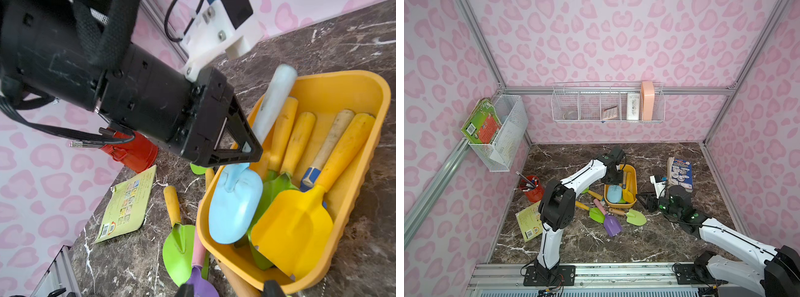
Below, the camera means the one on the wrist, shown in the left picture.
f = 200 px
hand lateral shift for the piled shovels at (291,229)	right 0.073 meters
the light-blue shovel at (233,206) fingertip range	0.138 meters
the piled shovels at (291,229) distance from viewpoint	0.224 meters
